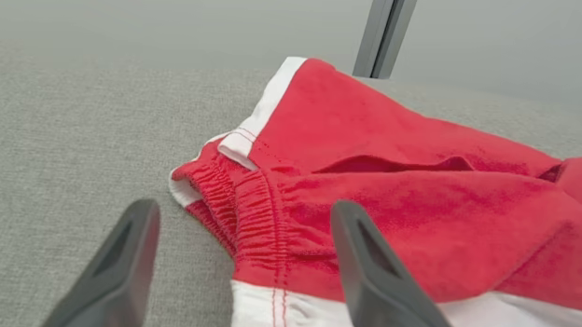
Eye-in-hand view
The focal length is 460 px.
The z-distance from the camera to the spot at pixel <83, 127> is 0.278 metres.
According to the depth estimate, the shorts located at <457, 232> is 0.187 metres from the camera.
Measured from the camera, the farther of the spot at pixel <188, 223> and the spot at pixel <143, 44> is the spot at pixel <143, 44>.
